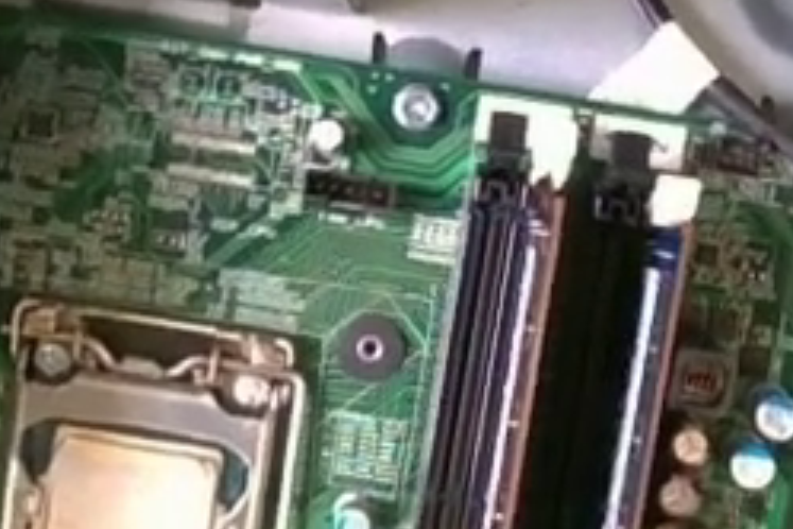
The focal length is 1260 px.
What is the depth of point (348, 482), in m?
0.229
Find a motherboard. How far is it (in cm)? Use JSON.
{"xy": [46, 412], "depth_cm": 22.3}
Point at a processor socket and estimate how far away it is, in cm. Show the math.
Position in the image: (157, 425)
Edges: (8, 488), (284, 510)
Size in the image = √((284 − 8)² + (510 − 488)²) = 277 px
Actual size ≈ 5.0 cm
Depth = focal length × actual size ÷ size in the image = 1260 × 5.0 ÷ 277 = 22.7 cm
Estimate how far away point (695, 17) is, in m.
0.230
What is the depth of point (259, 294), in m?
0.225
